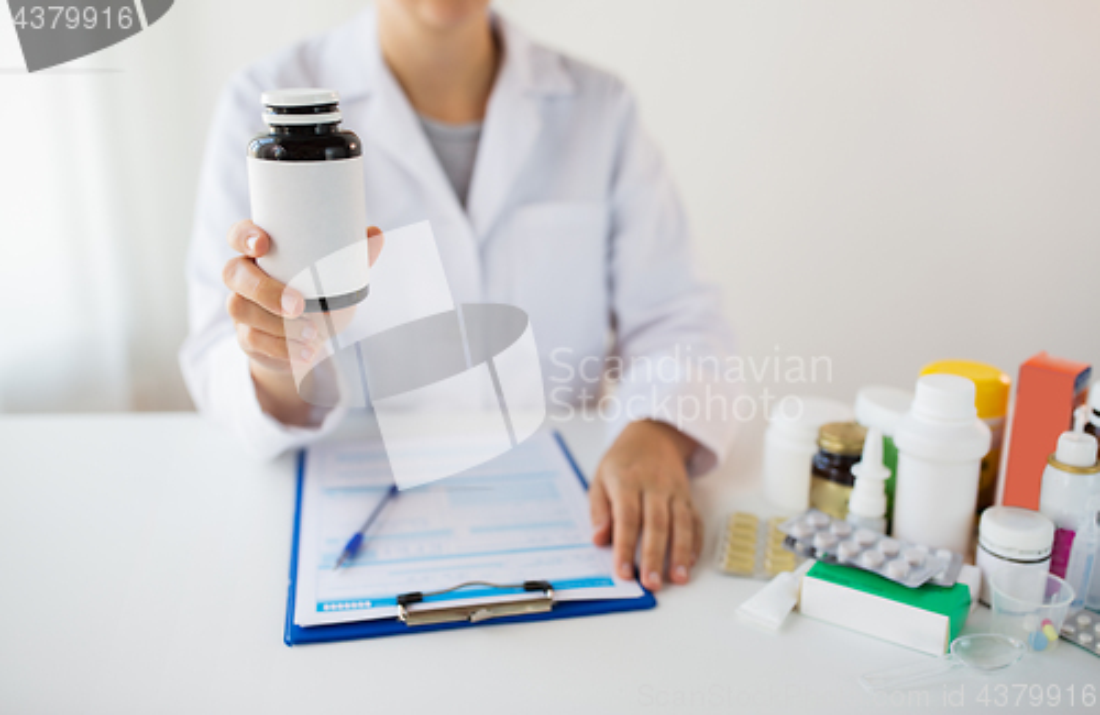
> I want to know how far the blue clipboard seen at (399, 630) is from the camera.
In this image, the depth of the blue clipboard seen at (399, 630) is roughly 76.6 cm.
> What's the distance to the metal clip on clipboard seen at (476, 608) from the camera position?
The distance from the camera to the metal clip on clipboard seen at (476, 608) is 77.9 cm.
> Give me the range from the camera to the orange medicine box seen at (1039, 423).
From the look of it, the orange medicine box seen at (1039, 423) is 83.6 cm from the camera.
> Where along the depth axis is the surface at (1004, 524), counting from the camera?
The distance from the camera to the surface at (1004, 524) is 78.1 cm.
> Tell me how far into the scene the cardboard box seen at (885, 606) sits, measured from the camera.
The distance between the lens and the cardboard box seen at (885, 606) is 76.2 cm.
